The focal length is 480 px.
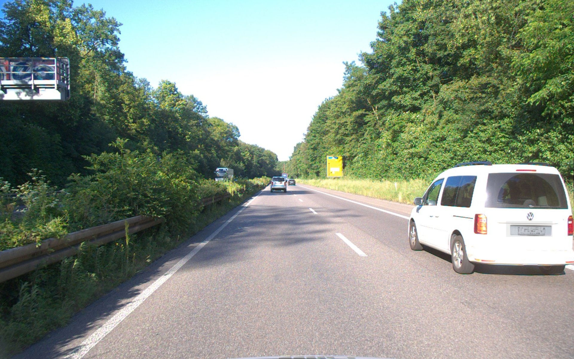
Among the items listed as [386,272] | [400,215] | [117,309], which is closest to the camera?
[117,309]

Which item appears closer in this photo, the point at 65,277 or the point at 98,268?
the point at 65,277

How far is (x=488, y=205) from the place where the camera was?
7297 mm

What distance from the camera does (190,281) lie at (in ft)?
23.7

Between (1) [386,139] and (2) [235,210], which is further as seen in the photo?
(1) [386,139]

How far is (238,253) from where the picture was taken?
10037mm

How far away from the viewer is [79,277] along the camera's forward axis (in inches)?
234

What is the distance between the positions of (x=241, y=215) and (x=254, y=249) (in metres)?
9.80

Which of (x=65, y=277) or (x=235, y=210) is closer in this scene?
(x=65, y=277)

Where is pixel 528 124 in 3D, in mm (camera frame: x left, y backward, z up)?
(-11372, -23159, 2410)

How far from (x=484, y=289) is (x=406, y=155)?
35.6 metres

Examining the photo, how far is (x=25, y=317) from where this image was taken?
483cm

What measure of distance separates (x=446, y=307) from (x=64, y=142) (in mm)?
45430

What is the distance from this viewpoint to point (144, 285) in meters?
6.92

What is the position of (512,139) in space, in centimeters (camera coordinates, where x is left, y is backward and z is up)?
(-1101, -2407, 178)

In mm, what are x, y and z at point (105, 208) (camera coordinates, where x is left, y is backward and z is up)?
(3046, -7890, -506)

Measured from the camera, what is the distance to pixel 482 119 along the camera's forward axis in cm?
2862

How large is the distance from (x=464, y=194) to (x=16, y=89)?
21999mm

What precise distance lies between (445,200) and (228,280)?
14.7 feet

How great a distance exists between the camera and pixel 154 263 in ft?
28.9

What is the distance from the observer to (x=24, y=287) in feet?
17.3

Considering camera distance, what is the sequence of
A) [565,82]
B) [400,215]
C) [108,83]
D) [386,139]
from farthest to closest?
[108,83] > [386,139] > [400,215] > [565,82]

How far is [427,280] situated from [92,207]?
549 cm
